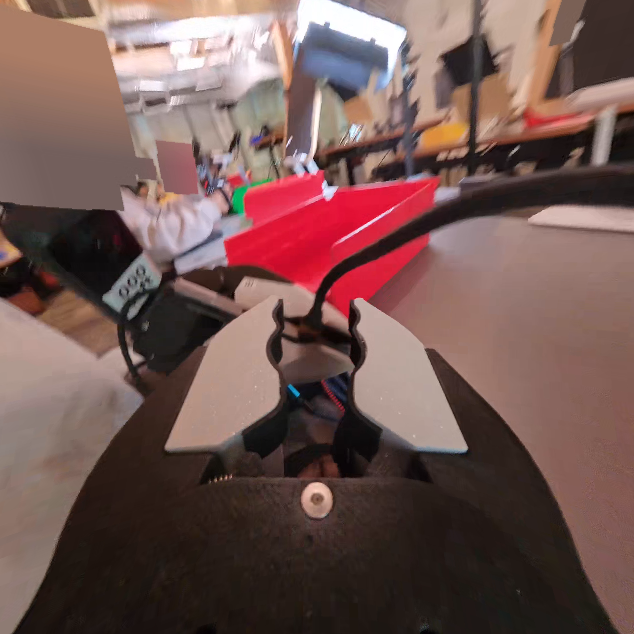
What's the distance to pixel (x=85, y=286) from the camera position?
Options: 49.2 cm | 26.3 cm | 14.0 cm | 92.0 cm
14.0 cm

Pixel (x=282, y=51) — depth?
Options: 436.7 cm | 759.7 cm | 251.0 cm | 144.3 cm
436.7 cm

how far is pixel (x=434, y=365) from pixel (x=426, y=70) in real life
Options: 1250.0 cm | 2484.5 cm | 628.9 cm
628.9 cm

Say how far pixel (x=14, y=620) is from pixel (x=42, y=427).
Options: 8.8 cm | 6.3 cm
8.8 cm

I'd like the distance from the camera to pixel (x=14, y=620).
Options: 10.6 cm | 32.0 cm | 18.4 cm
10.6 cm

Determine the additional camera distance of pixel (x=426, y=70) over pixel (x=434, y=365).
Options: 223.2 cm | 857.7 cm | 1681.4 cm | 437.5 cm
437.5 cm

